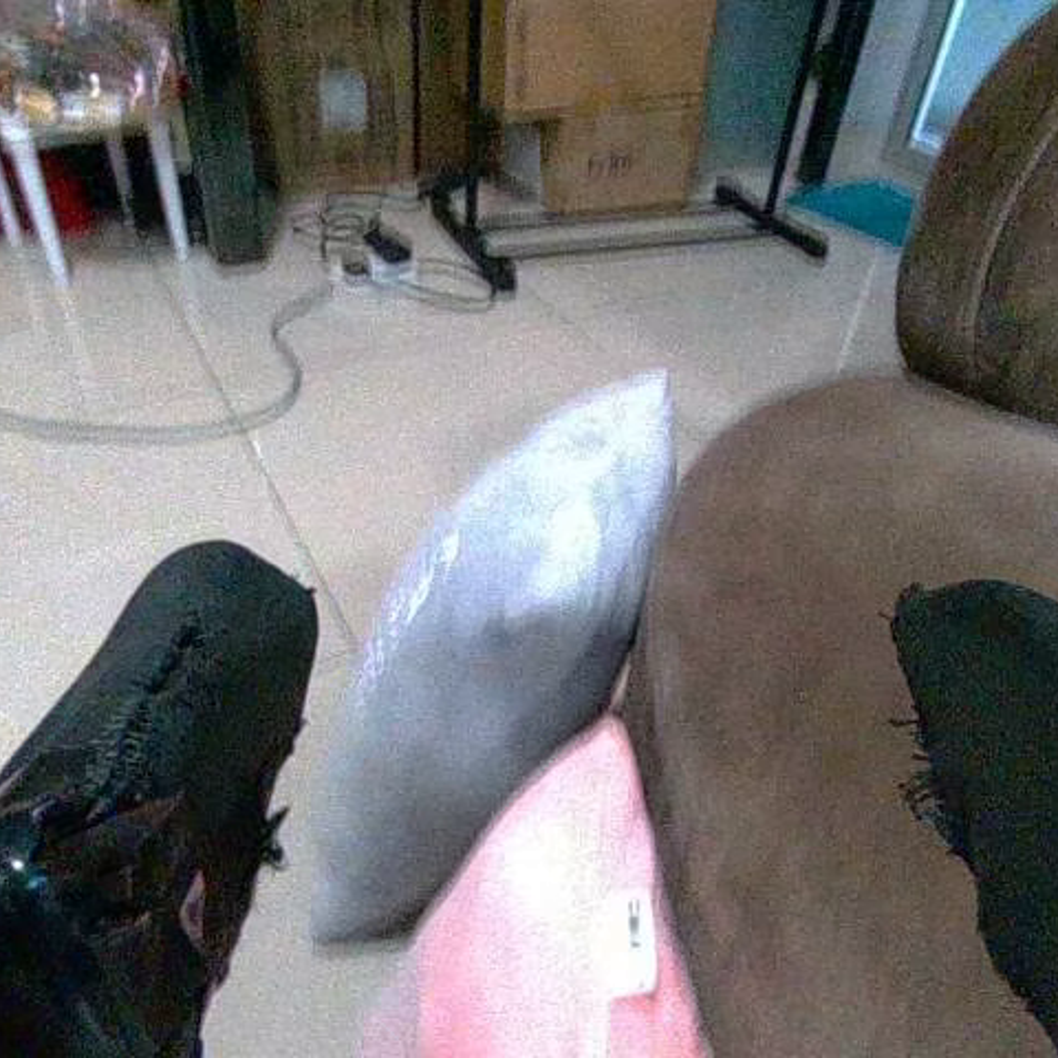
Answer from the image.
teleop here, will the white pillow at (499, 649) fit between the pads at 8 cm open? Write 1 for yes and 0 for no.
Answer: 0
